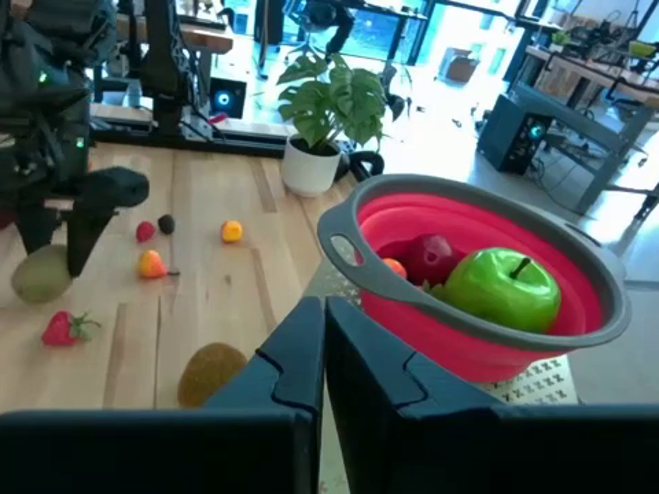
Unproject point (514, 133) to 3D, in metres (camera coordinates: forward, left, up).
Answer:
(3.460, -1.371, 0.849)

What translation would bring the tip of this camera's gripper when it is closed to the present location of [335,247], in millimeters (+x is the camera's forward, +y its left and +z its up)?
(176, -3, 17)

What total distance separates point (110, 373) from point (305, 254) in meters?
0.31

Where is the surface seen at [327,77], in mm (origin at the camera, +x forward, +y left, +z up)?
(660, 4, 250)

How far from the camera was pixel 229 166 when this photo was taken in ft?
2.63

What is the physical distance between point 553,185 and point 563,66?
2.995ft

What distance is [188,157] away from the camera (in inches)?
31.22

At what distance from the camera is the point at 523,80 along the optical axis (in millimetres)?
3822

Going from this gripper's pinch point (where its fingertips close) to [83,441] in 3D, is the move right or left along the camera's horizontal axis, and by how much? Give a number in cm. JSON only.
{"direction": "left", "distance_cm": 2.0}

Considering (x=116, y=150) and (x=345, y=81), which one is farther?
(x=116, y=150)

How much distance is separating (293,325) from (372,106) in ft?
2.00

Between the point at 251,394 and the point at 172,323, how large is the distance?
0.45 meters

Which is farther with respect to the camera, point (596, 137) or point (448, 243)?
point (596, 137)

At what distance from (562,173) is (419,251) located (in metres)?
3.66

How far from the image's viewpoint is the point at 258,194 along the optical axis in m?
0.74

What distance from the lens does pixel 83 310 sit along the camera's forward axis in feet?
1.49

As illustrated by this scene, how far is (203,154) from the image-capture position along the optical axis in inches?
32.16

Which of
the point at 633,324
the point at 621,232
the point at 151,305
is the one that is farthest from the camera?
the point at 621,232

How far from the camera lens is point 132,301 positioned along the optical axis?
48.3 centimetres

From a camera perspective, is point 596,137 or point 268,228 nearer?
point 268,228

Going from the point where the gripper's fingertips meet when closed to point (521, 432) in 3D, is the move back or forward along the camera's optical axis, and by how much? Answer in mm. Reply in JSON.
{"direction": "back", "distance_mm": 73}

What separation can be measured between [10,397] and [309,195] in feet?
1.72

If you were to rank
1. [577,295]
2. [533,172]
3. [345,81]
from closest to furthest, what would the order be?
[577,295] < [345,81] < [533,172]

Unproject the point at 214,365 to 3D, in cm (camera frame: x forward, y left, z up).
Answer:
(38.9, 10.2, -10.5)

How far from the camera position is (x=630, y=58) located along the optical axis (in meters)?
3.51

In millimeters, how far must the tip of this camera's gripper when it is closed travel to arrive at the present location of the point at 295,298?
452

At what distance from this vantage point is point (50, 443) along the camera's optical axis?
34 mm
